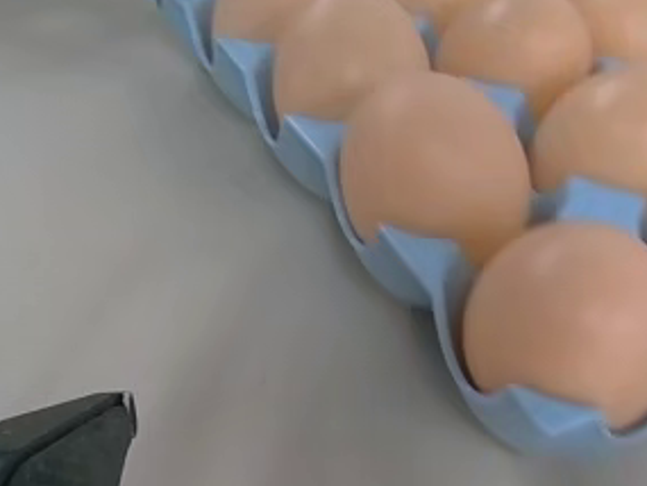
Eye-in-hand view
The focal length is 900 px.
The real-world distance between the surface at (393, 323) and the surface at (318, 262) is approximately 3 cm.
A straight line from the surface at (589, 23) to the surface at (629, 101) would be 6 cm long.
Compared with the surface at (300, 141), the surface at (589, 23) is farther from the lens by 4 cm.
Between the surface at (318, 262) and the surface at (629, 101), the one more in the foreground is the surface at (629, 101).
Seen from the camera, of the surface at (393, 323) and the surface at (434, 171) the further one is the surface at (393, 323).
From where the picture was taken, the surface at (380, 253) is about 19 cm away.
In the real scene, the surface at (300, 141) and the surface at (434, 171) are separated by 4 cm, point to point.
